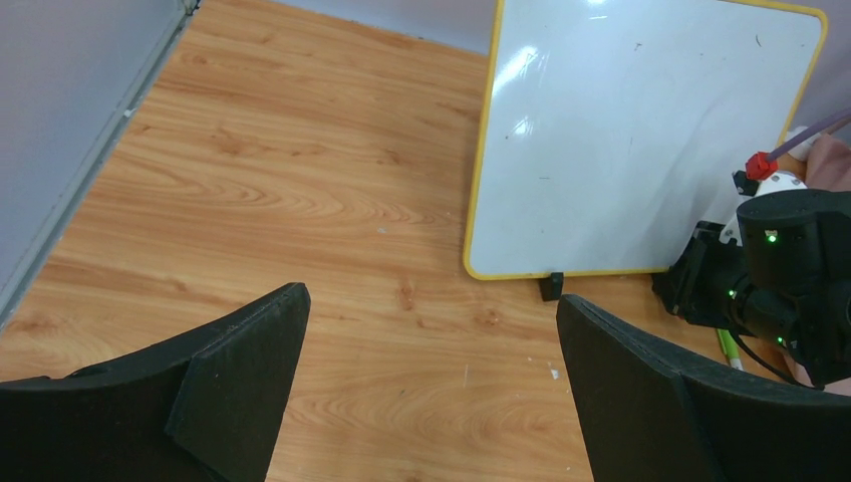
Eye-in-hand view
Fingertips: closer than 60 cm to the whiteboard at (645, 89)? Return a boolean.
true
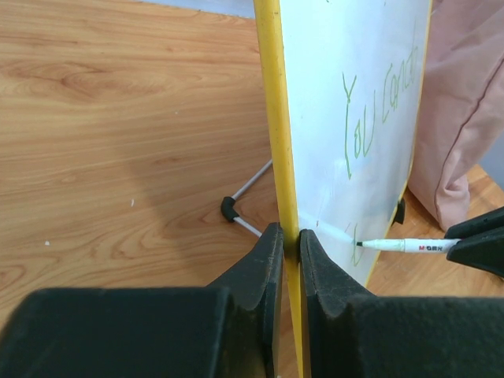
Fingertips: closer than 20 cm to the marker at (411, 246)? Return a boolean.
true
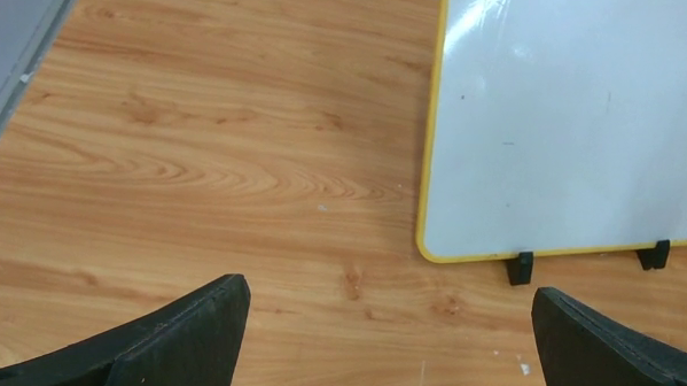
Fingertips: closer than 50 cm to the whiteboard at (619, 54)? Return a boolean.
true
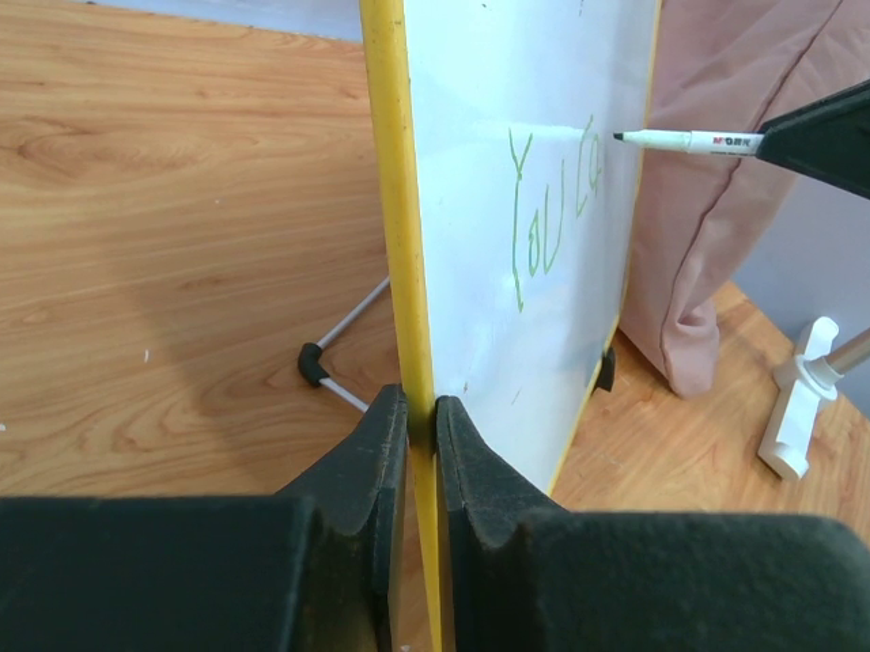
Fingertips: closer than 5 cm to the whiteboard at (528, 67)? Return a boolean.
false
